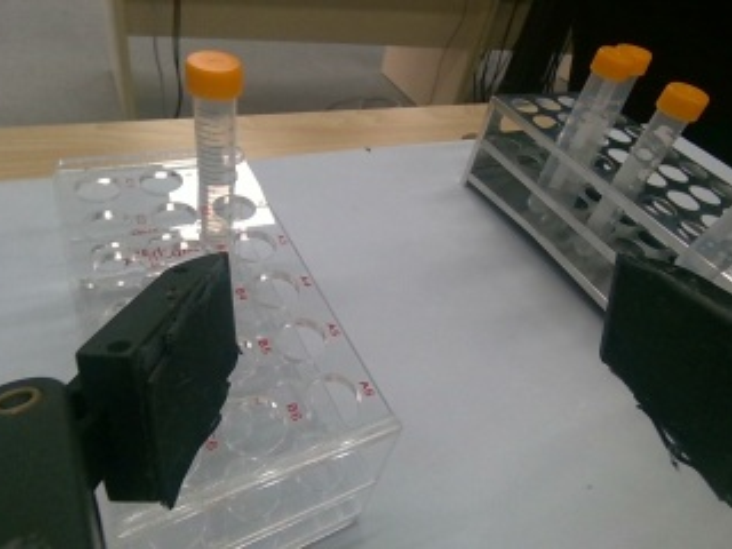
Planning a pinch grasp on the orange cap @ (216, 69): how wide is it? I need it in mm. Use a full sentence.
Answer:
The orange cap @ (216, 69) has a width of 20 mm.
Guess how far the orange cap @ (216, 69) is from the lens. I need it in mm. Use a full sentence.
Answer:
Seen from the camera, the orange cap @ (216, 69) lies at a depth of 179 mm.
